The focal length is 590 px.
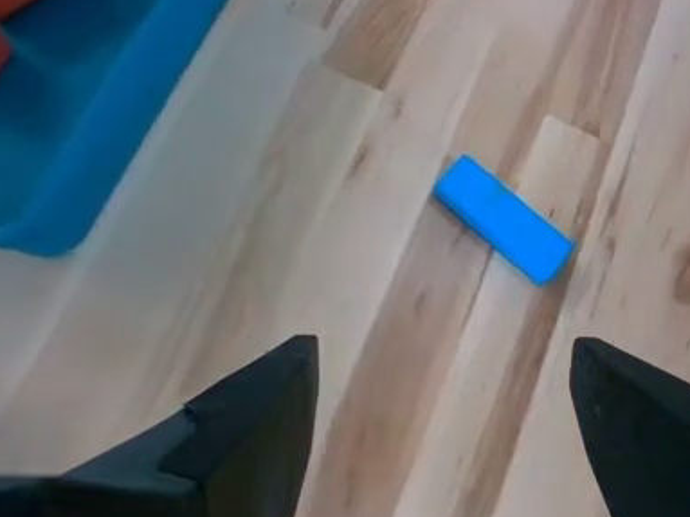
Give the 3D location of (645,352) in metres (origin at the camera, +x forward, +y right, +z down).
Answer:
(0.293, 0.159, 0.049)

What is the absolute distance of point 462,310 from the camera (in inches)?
11.51

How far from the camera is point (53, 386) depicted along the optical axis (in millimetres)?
272

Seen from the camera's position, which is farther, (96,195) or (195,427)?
(96,195)

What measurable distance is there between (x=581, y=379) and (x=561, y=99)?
26.9 centimetres

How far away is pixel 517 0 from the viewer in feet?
1.121

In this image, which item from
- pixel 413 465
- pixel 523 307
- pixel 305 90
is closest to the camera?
pixel 413 465

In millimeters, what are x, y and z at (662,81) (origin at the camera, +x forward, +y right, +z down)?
(335, 191, -107)

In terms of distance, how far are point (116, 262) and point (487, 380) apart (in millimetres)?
188

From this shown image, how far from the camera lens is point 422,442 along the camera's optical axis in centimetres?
27.5

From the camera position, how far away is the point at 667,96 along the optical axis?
0.332 m

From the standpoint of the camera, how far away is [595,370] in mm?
91

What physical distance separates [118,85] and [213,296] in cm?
10.1

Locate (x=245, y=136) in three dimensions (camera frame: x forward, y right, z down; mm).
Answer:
(309, -50, -63)

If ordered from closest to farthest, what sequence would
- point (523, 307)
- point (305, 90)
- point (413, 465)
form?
point (413, 465) < point (523, 307) < point (305, 90)

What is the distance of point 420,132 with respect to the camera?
0.316 m

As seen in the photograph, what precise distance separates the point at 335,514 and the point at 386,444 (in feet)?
0.126

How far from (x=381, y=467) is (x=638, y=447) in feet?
0.681

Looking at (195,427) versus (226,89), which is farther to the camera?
(226,89)

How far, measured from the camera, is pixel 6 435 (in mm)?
266

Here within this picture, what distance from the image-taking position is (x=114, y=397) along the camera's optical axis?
0.273 meters

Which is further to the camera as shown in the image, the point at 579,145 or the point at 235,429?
the point at 579,145

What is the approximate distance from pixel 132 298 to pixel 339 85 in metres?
0.152
